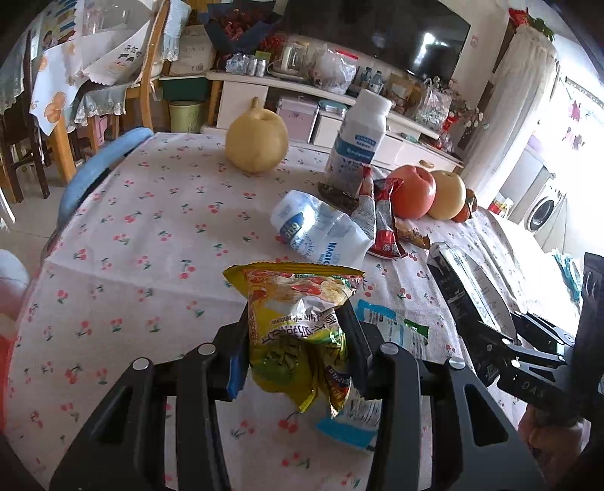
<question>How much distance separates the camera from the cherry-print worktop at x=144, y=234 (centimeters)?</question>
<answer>17.2 cm</answer>
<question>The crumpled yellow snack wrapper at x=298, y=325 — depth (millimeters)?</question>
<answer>79 mm</answer>
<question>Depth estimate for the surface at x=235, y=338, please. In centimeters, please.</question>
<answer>8.3 cm</answer>
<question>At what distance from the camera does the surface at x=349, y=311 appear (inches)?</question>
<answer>3.7 in</answer>
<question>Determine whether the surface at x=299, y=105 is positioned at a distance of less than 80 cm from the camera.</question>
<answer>no</answer>
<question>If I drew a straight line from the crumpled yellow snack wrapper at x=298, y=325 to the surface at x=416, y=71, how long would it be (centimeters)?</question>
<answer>175.3 cm</answer>
